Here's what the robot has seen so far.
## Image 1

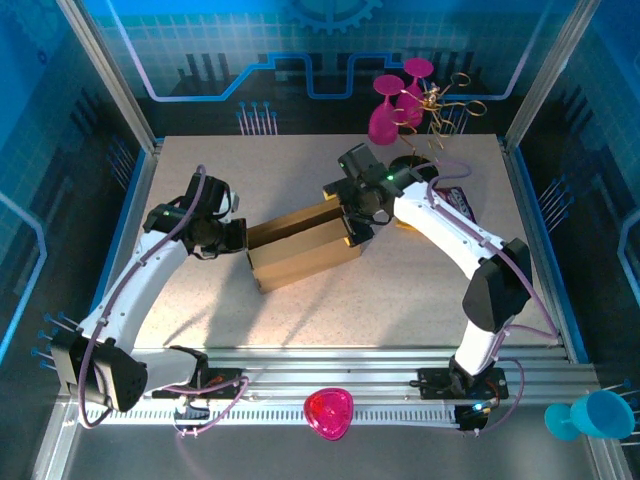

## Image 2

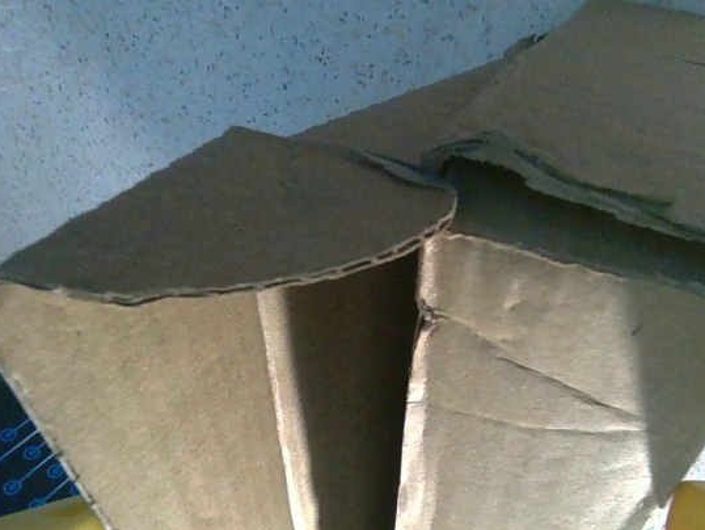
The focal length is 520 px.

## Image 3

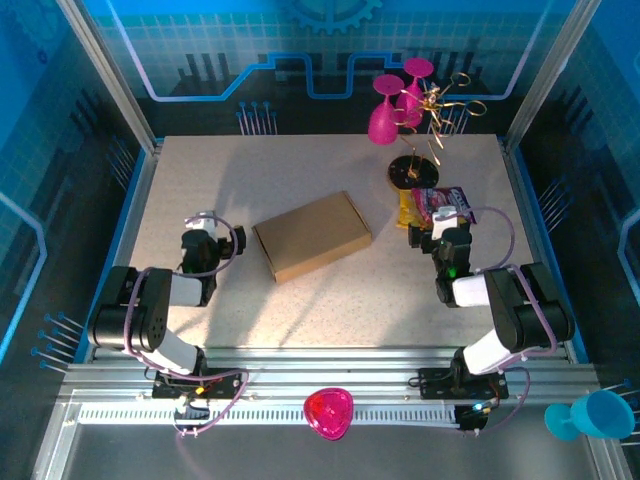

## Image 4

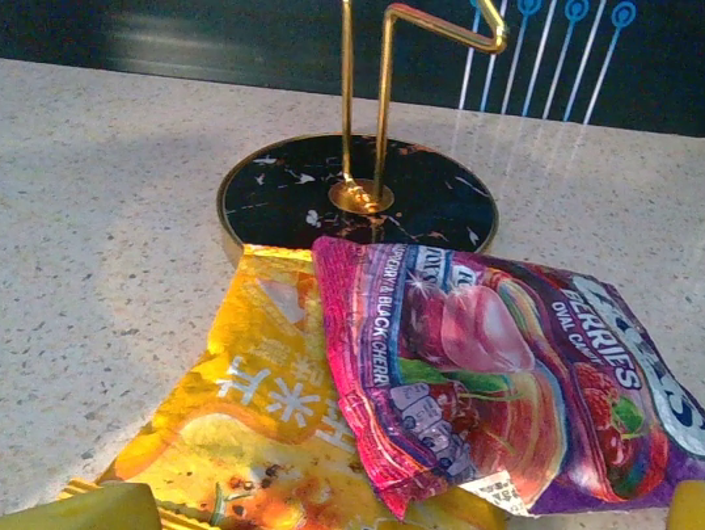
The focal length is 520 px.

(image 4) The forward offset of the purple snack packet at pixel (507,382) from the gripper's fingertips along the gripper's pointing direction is 6.7 cm.
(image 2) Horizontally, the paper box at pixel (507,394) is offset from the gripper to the right.
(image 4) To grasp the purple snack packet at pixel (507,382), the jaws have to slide right.
